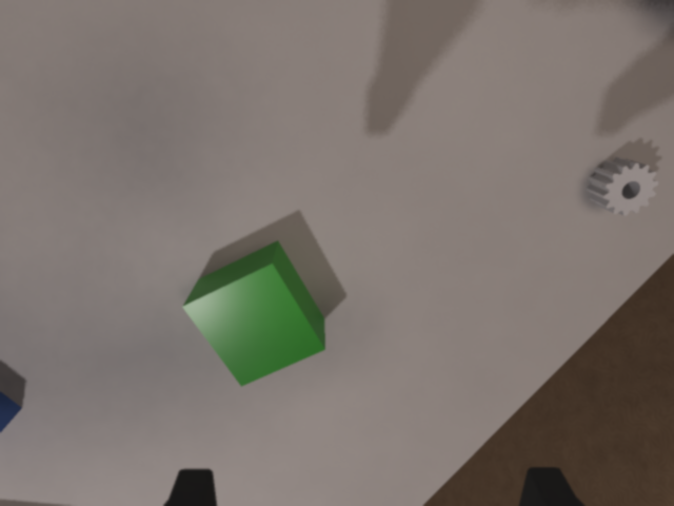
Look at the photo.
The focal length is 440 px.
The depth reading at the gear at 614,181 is 18.6 centimetres.
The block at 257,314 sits 19.0 centimetres from the camera.
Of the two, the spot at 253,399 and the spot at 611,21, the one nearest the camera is the spot at 611,21.
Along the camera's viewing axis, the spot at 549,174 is 19.7 centimetres out.
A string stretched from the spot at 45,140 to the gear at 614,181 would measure 23.8 centimetres.
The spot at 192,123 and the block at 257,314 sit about 8.4 centimetres from each other.
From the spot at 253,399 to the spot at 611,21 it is 23.9 centimetres.
